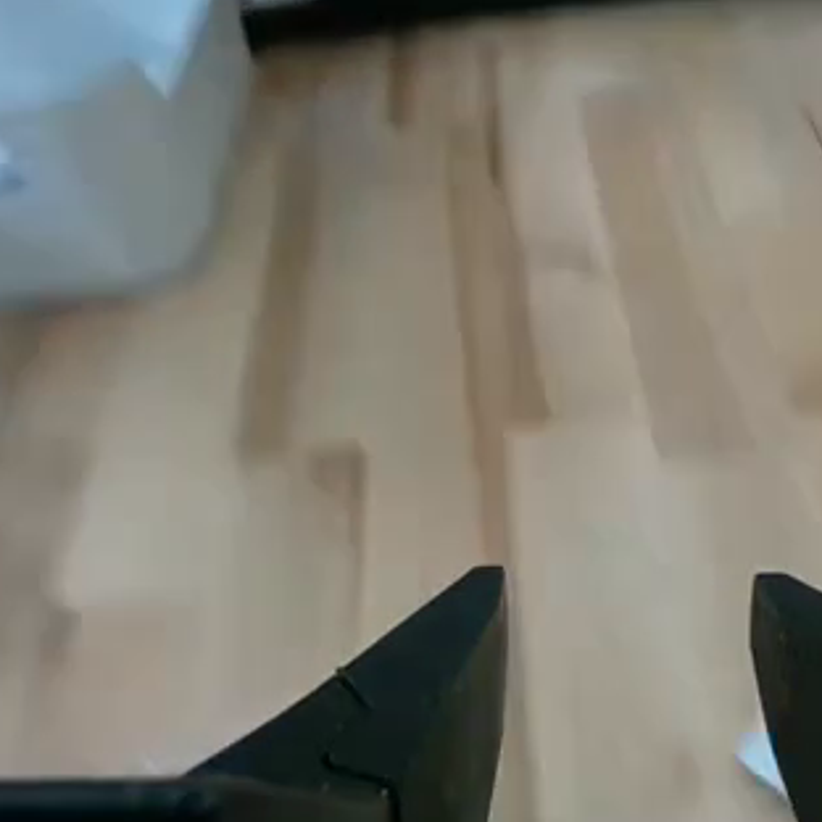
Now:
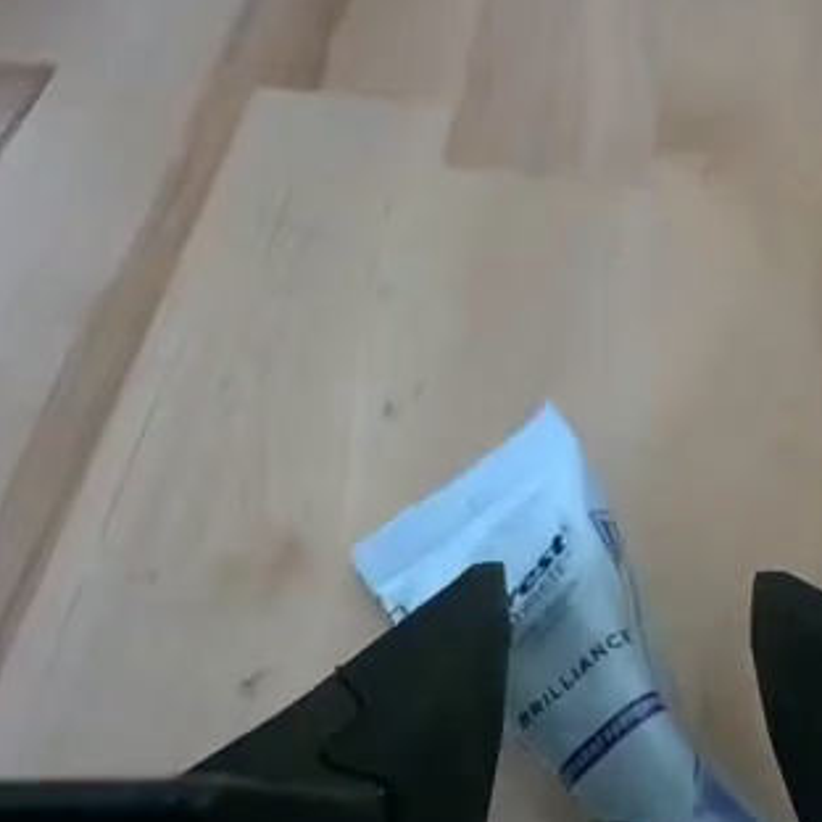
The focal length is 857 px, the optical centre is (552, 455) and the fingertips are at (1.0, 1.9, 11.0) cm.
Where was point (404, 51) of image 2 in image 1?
[593, 377]
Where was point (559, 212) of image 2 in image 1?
[750, 479]
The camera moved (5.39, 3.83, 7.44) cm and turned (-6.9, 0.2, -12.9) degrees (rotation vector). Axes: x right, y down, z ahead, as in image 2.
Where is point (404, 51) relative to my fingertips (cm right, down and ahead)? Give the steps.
In image 1: (593, 377)
Lens distortion: small
Without the rotation = (593, 377) rotated by (6.9, -0.2, 12.9) degrees = (619, 283)
Shift in y = 283 - 51 = 232 px
Pixels from centre = 283 - 455 = -172 px
Depth = (focal length * move down - pixels from centre * move ahead) / shift = (857 * 3.83 - (-172) * 7.44) / 232 = (3282.31 - (-1279.68)) / 232 = 4561.99 / 232 = 19.7 cm
Right of the camera = (x - centre x) * depth / focal length = (404 - 552) * 19.7 / 857 = -3.4 cm
Down from the camera = (y - centre y) * depth / focal length = (51 - 455) * 19.7 / 857 = -9.3 cm
From the fingertips = (right, down, depth) - fingertips = (-3.4, -9.3, 19.7) - (1.0, 1.9, 11.0) = (-4.4, -11.2, 8.7) cm
Between the fingers? no
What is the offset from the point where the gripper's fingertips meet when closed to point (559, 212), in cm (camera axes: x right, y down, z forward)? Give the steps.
In image 1: (750, 479)
Lens distortion: small
Without the rotation = (750, 479) rotated by (6.9, -0.2, 12.9) degrees = (748, 420)
Shift in y = 420 - 212 = 208 px
Pixels from centre = 420 - 455 = -35 px
Depth = (focal length * move down - pixels from centre * move ahead) / shift = (857 * 3.83 - (-35) * 7.44) / 208 = (3282.31 - (-260.4)) / 208 = 3542.71 / 208 = 17.0 cm
Right of the camera = (x - centre x) * depth / focal length = (559 - 552) * 17.0 / 857 = 0.1 cm
Down from the camera = (y - centre y) * depth / focal length = (212 - 455) * 17.0 / 857 = -4.8 cm
From the fingertips = (right, down, depth) - fingertips = (0.1, -4.8, 17.0) - (1.0, 1.9, 11.0) = (-0.9, -6.7, 6.0) cm
Between the fingers? no
